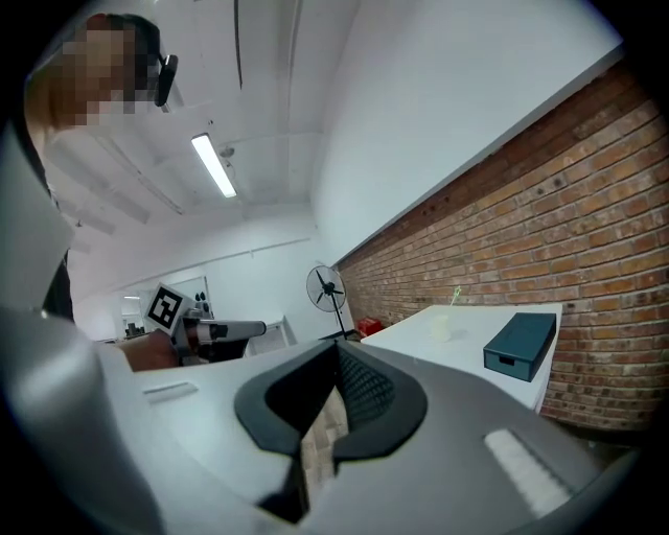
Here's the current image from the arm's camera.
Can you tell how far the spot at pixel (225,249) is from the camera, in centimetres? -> 288.9 centimetres
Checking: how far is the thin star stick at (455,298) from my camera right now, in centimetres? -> 85.0 centimetres
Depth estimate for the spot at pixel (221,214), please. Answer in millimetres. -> 2960 millimetres
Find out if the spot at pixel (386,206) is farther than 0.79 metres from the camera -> yes
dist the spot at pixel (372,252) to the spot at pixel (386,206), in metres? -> 0.719 metres
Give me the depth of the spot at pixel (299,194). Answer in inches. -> 128.8 inches
